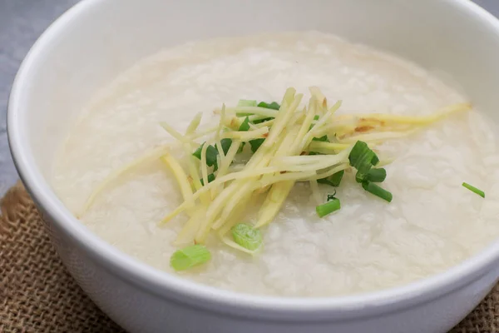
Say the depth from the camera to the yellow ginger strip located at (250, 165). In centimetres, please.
Approx. 25.3 cm.
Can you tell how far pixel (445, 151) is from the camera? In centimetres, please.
Approx. 28.8 cm.
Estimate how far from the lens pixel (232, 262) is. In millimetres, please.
Approx. 246 mm.
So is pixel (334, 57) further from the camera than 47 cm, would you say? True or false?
False.
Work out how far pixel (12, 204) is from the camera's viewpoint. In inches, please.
Approx. 11.9 in.
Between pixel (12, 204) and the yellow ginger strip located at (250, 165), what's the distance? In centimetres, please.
Approx. 9.4 cm.
